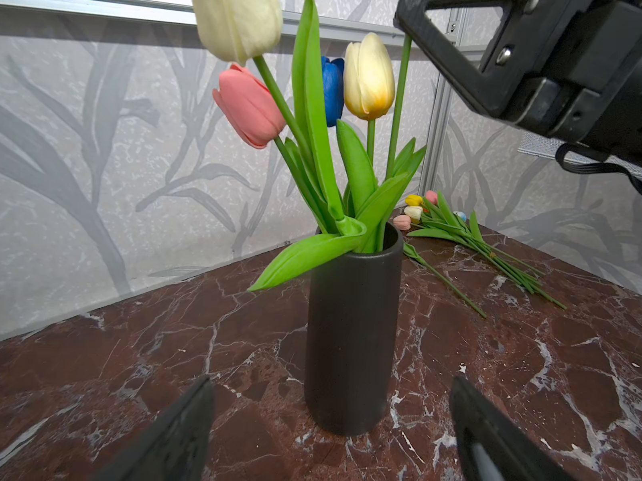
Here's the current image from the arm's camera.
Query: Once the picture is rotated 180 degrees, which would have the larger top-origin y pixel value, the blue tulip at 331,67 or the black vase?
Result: the blue tulip
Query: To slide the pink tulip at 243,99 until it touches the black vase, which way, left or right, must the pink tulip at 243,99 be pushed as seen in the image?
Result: right
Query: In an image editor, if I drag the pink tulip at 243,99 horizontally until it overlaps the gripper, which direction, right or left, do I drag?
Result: right
